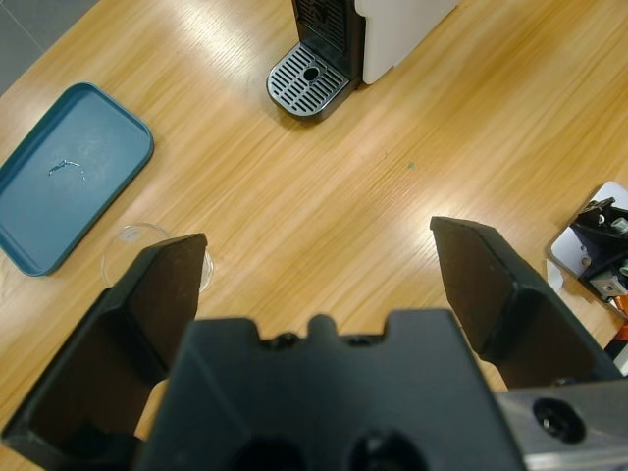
Report the depth value at the spot at (370, 237). Round it.
33 cm
Nearer to camera: the coffee machine @ (378, 29), or the blue tray @ (69, 177)?
the coffee machine
From where this photo was taken, how far away is the spot at (282, 210)? Round it.
35 cm
